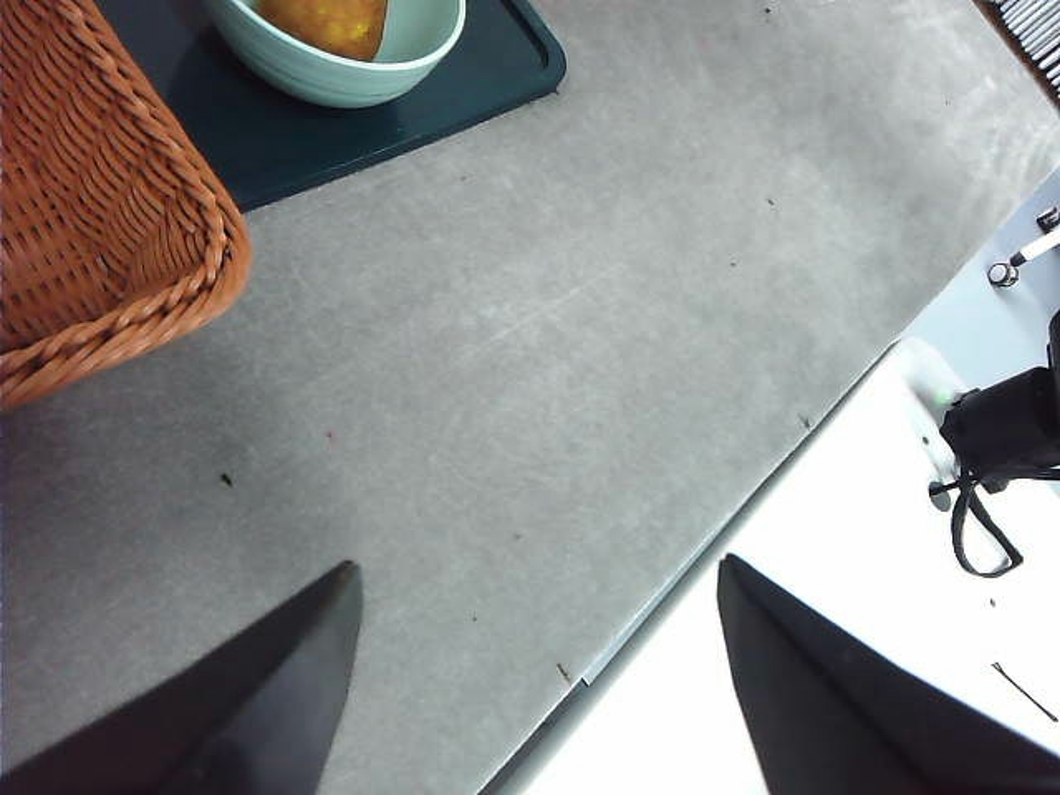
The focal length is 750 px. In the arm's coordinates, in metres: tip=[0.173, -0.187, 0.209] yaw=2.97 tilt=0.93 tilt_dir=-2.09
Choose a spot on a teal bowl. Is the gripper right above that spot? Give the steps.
Teal bowl: pixel (421, 32)
Going straight down, the gripper lands at: (334, 705)
Offset right in the image ≈ -0.003 m
Offset up in the image ≈ 0.306 m
Image right, in the arm's axes = (cos(yaw), sin(yaw)) = (cos(2.97), sin(2.97)) = (-0.985, 0.171)
Image up, in the arm's axes = (-sin(yaw), cos(yaw)) = (-0.171, -0.985)
Move = offset right × image right + offset up × image up = -0.003 × (-0.985, 0.171) + 0.306 × (-0.171, -0.985) = (-0.049, -0.302) m
Goal = tip + move = (0.173, -0.187) + (-0.049, -0.302) = (0.124, -0.489) m
Length of the move = √((-0.049)² + (-0.302)²) = 0.306 m
Lined up (within 0.02 m)? 0.306 ≥ 0.02, so no
